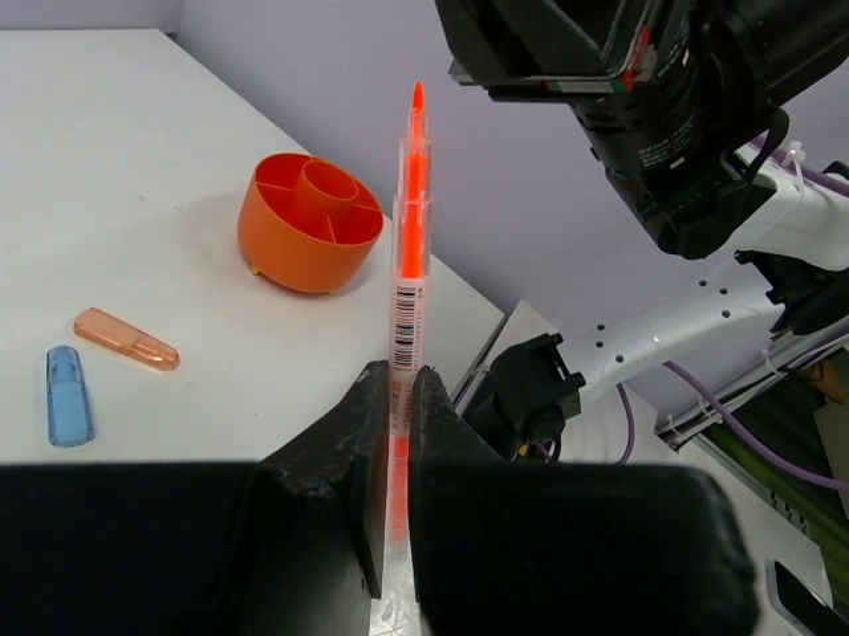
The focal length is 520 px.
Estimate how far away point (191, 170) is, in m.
0.631
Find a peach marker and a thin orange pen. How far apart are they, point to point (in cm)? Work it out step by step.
Peach marker: pixel (126, 339), depth ≈ 43.6 cm
Thin orange pen: pixel (409, 225), depth ≈ 12.6 cm
Gap in the image plane ≈ 25.1 cm
Depth gap = 43.6 − 12.6 = 31.0 cm
Straight-line distance = √(gap in the image plane² + depth gap²) = √(25.1² + 31.0²) = 39.9 cm
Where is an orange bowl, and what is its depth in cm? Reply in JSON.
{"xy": [308, 223], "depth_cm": 54.7}
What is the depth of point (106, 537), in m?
0.031
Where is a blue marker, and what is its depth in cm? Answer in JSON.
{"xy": [66, 395], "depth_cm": 38.2}
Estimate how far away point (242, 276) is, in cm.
56.3
